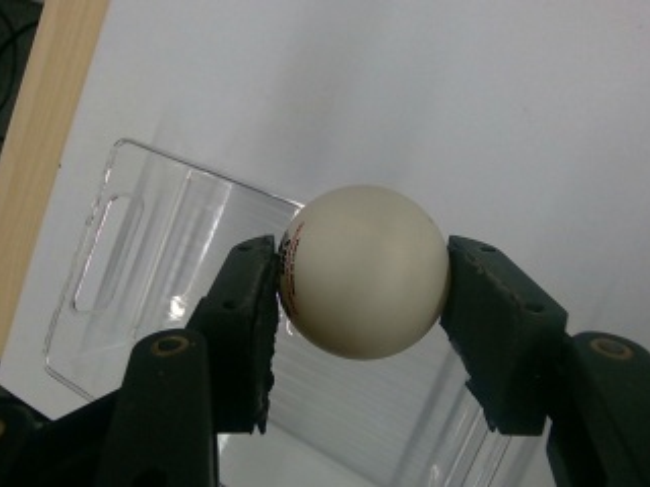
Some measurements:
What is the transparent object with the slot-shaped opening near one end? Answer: It looks like a clear plastic tray or container.
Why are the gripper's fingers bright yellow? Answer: They aren't yellow; the gripper's fingers are dark, nearly black.
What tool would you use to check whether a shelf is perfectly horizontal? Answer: A spirit level
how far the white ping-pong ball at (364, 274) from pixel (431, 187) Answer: 218 millimetres
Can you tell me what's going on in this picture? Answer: A dark two-fingered gripper is holding a pale ball above a clear plastic tray on a white surface.
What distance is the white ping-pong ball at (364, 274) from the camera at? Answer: 78 millimetres
